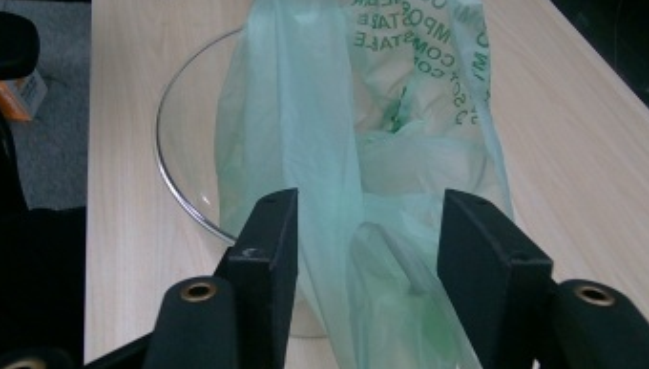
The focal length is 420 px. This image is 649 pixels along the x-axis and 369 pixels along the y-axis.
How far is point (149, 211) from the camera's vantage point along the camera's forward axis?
1.126 ft

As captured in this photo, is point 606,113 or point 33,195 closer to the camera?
point 606,113

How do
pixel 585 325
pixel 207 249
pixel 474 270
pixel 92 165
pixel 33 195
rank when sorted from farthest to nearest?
1. pixel 33 195
2. pixel 92 165
3. pixel 207 249
4. pixel 474 270
5. pixel 585 325

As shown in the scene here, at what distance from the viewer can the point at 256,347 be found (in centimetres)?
7.6

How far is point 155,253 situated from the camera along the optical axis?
0.32m

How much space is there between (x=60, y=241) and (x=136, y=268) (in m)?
0.17

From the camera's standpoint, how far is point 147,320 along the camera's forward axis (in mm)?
295

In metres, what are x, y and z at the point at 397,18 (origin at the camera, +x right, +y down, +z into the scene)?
(0.040, -0.090, 0.225)

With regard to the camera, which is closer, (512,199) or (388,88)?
(388,88)

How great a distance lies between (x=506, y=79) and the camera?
0.48 m

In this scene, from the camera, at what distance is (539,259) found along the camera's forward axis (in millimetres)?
72

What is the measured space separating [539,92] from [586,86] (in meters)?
0.07

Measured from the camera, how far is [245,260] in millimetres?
73

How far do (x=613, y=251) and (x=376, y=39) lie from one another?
0.30 meters

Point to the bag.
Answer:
(308, 134)

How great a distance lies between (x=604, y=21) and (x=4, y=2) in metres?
2.11

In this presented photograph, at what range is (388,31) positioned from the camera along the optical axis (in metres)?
0.23

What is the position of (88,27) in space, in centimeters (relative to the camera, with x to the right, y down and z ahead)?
(-77.9, -51.8, 138.2)
